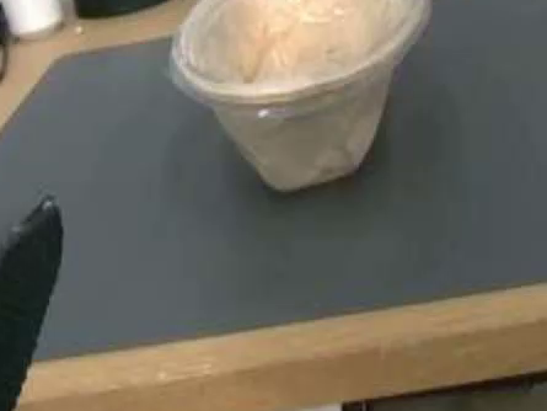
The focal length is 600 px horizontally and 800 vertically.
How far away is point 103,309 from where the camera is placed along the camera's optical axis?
26.5 centimetres

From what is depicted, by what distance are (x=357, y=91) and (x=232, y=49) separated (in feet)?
0.428

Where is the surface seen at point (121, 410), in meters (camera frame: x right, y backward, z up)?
(-0.056, -0.223, -0.056)

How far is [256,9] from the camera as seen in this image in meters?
0.409

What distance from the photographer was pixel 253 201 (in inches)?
12.74

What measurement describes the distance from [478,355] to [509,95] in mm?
203

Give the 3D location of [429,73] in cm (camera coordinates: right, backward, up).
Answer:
(11.1, -42.7, 7.1)

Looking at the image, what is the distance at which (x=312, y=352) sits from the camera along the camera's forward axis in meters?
0.222

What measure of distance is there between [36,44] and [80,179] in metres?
0.343

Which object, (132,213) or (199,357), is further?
(132,213)

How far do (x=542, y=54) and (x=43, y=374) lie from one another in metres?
0.362

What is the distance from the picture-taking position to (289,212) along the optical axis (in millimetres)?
309

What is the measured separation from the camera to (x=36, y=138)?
0.435 meters

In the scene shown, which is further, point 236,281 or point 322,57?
point 322,57

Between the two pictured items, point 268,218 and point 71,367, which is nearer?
point 71,367

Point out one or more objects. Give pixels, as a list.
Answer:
- bowl (300, 67)

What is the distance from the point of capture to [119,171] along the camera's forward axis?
1.228ft

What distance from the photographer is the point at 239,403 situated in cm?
22.2
